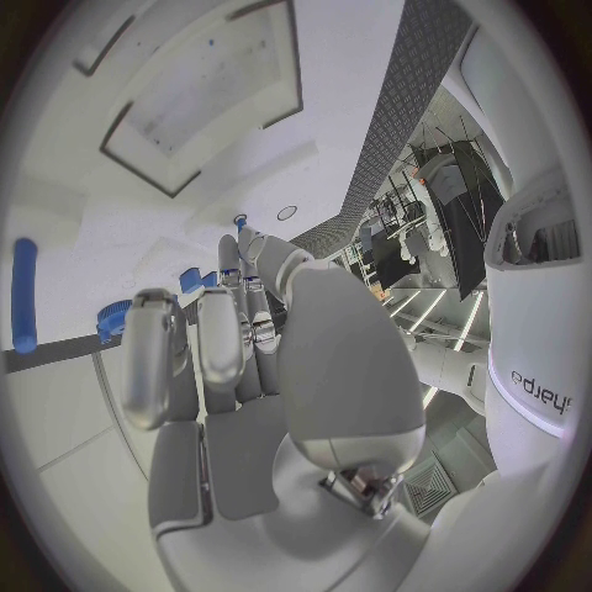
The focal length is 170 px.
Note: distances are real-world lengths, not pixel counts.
what is distance between the spot at (398, 146) and the spot at (206, 263)

244 millimetres or so.

Need the closer of the spot at (398, 146) and the spot at (212, 183) to the camera.

The spot at (212, 183), it seems.

From this vantage point, how far off is the spot at (244, 217)?

Approximately 136 millimetres.

What is the depth value of the spot at (168, 253)?

Depth: 118 millimetres.

What depth would a depth sensor at the camera report for the spot at (280, 169)?

Around 107 millimetres.

What's the straight distance from the spot at (151, 237) over to the spot at (168, 253)?

The distance is about 27 millimetres.

How far is the spot at (151, 237) from me, looking through this camera?

Roughly 92 millimetres from the viewpoint.

Now find how far the spot at (280, 169) is from the spot at (244, 217).

Estimated: 47 millimetres.

